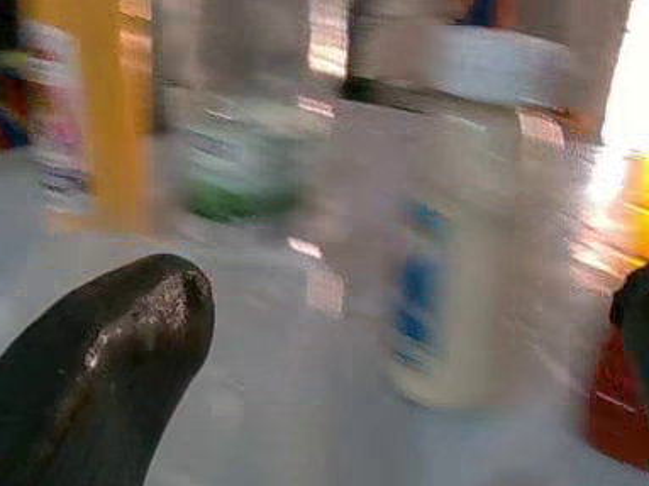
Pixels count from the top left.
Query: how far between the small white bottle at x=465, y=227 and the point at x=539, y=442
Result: roughly 8.6 cm
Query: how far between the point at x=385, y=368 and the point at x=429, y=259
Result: roughly 5.5 cm
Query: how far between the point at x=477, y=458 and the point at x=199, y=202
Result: roughly 17.0 cm
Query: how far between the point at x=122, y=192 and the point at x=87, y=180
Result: roughly 1.9 cm
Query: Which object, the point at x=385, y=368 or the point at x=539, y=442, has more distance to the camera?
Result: the point at x=385, y=368
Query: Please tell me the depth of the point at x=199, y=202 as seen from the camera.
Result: roughly 32.5 cm
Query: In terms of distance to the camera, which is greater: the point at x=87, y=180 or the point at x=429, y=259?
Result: the point at x=87, y=180
